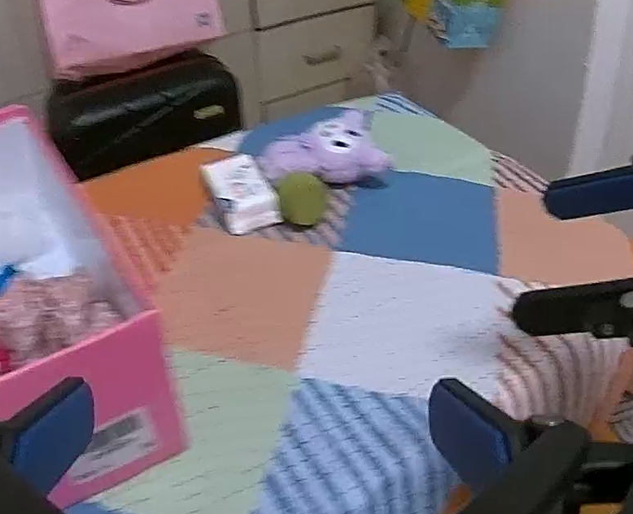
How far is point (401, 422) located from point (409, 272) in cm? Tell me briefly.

Around 13.4 centimeters.

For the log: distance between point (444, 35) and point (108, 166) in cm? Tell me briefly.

About 66.4 centimeters, straight-line.

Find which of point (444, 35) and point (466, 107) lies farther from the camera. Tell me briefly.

It would be point (466, 107).

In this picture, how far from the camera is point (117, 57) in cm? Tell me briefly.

Around 98.3 centimeters.

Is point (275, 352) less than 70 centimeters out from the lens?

Yes

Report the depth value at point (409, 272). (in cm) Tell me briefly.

Maybe 43.7 centimeters.

